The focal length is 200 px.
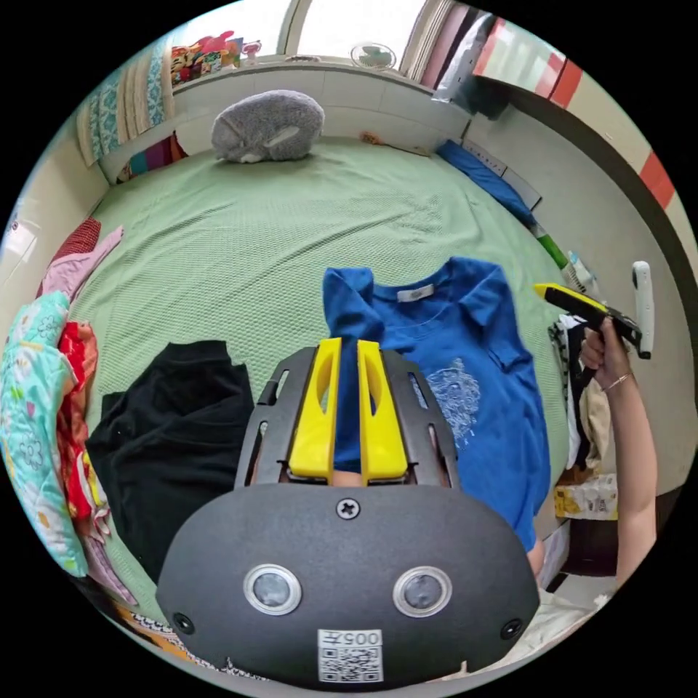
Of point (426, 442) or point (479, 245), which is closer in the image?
point (426, 442)

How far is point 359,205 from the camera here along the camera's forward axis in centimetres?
42.8

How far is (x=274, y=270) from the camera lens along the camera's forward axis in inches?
11.68

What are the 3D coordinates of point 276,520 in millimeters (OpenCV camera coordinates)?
(-21, 45, 42)

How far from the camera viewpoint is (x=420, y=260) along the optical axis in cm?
36.7

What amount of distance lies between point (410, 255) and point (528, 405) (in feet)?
1.205

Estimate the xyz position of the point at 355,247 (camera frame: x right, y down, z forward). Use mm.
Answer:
(6, -196, 350)

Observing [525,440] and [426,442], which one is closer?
[426,442]

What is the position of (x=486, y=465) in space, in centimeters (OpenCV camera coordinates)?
(21.3, 17.7, 25.2)

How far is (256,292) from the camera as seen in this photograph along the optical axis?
27.6 centimetres

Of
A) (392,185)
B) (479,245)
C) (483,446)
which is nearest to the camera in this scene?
(483,446)

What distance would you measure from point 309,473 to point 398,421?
4.0 centimetres

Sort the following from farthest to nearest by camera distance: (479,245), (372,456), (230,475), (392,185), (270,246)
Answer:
(392,185) > (479,245) > (270,246) > (230,475) > (372,456)

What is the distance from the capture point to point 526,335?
354mm

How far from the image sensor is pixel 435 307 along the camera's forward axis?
1.096 ft

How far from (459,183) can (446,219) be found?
1.540 ft

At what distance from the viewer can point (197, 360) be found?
0.179 metres

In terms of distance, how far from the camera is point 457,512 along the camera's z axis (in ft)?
0.143

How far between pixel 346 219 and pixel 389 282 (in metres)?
0.188

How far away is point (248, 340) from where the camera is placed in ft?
0.818

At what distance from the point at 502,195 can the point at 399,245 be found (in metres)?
0.870

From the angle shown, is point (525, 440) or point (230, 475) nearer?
point (230, 475)

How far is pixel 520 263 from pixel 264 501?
2.517 ft
